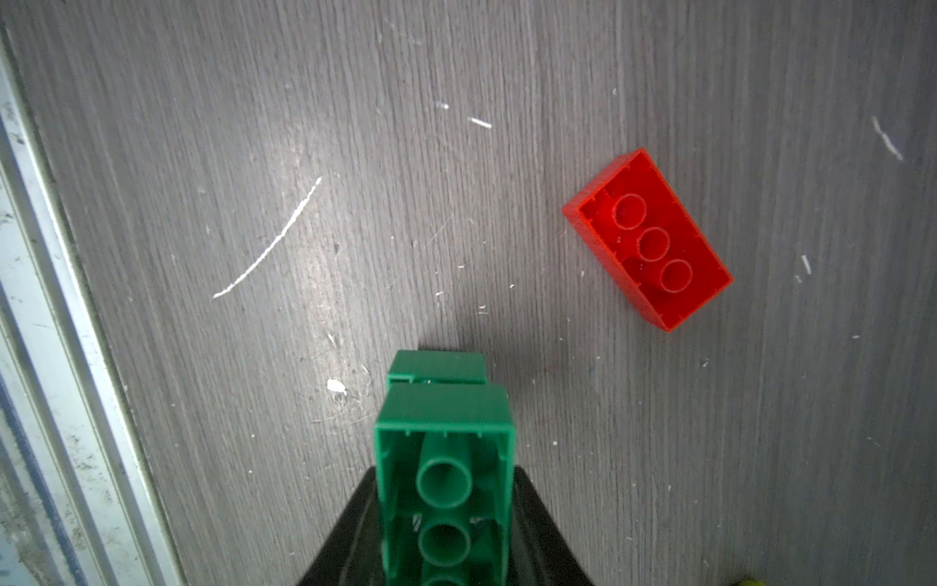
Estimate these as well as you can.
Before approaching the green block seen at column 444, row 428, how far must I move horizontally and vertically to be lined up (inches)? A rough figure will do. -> left 0in / up 1in
